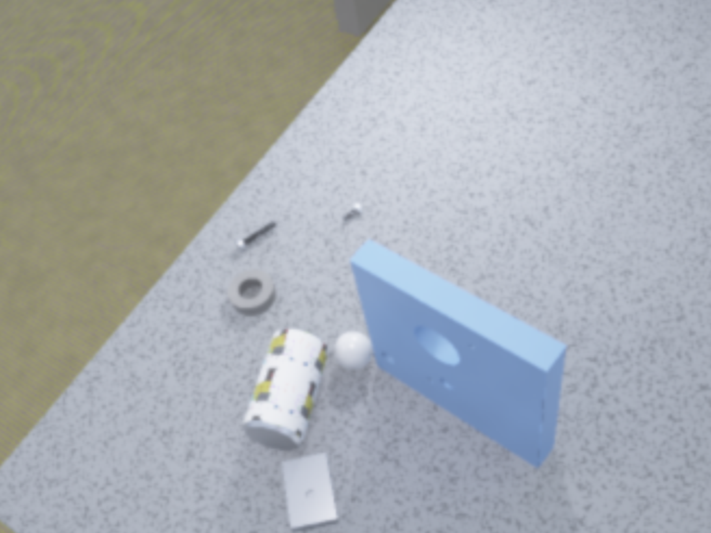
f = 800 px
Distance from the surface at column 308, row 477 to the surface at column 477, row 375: 8.5 inches
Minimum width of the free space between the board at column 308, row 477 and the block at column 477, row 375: 4.6 inches
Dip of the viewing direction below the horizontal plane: 53 degrees
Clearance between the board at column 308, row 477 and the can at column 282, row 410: 0.4 inches
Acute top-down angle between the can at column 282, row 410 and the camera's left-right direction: 77 degrees
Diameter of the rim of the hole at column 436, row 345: 2.1 inches
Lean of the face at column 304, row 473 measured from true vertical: 90 degrees
